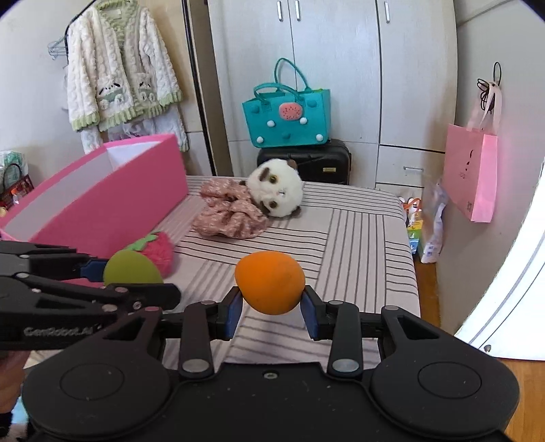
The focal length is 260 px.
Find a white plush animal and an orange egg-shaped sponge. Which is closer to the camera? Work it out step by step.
White plush animal: pixel (275, 184), depth ≈ 30.3 cm
Orange egg-shaped sponge: pixel (269, 279), depth ≈ 13.3 cm
Comparison: 13.3 < 30.3
Answer: orange egg-shaped sponge
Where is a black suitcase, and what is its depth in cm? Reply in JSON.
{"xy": [324, 163], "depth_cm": 88.6}
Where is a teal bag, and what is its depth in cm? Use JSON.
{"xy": [286, 117], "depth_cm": 83.1}
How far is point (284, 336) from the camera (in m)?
0.205
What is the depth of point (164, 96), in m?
1.020
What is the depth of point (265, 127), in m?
0.895
